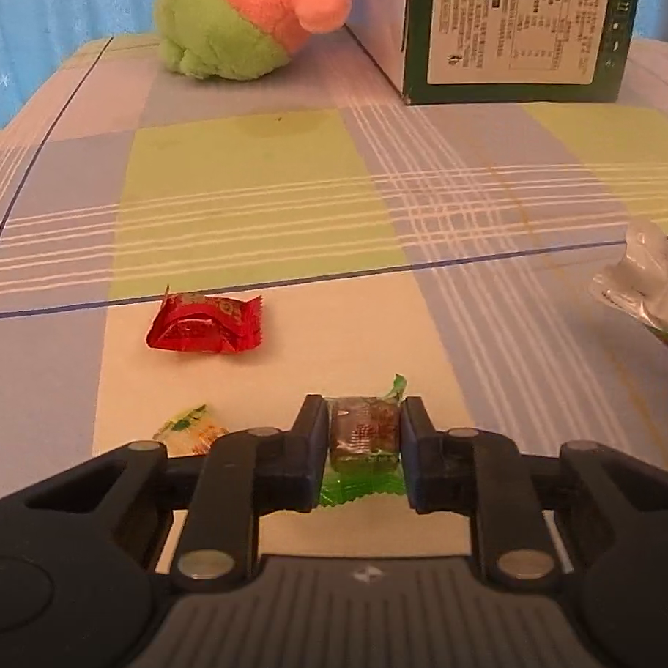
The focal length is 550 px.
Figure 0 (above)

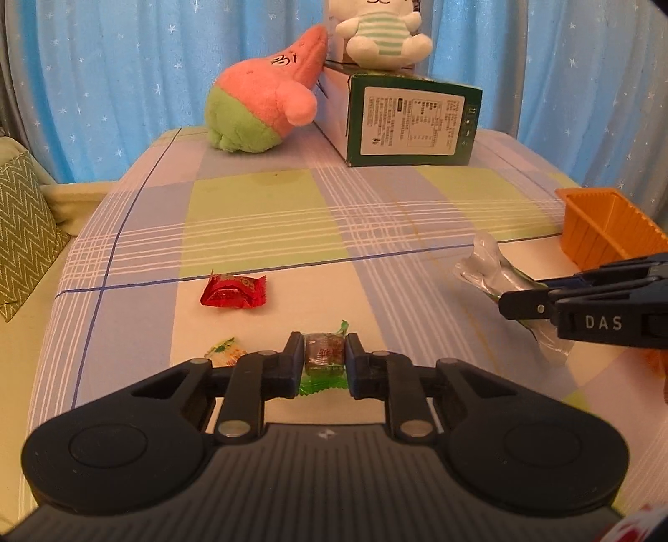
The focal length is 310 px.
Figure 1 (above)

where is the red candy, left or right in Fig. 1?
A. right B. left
B. left
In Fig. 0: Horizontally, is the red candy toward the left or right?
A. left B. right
A. left
